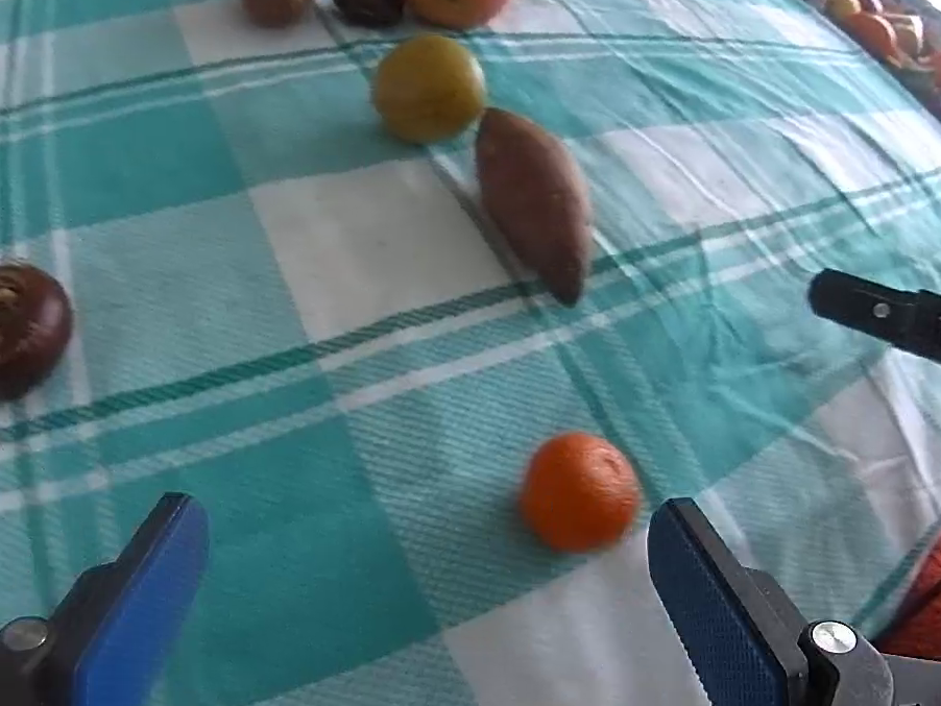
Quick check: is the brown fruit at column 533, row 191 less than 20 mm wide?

no

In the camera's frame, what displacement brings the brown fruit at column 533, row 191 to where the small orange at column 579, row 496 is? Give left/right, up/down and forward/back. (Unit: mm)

right: 1 mm, down: 95 mm, back: 65 mm

